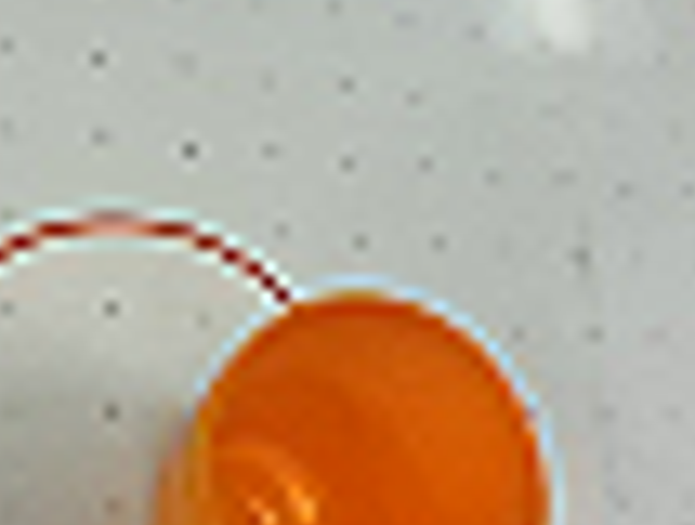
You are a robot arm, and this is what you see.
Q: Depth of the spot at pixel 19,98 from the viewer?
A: It's about 12.9 inches away.
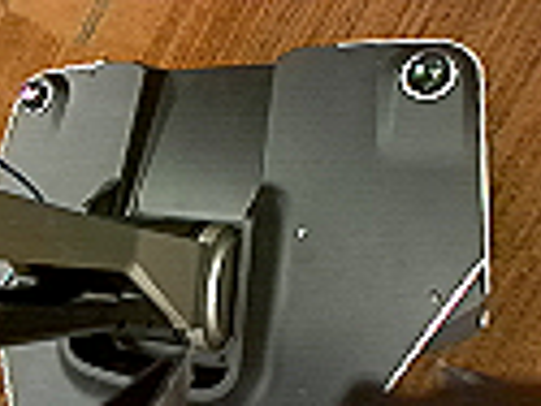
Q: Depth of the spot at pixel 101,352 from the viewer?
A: It's about 16.7 inches away.
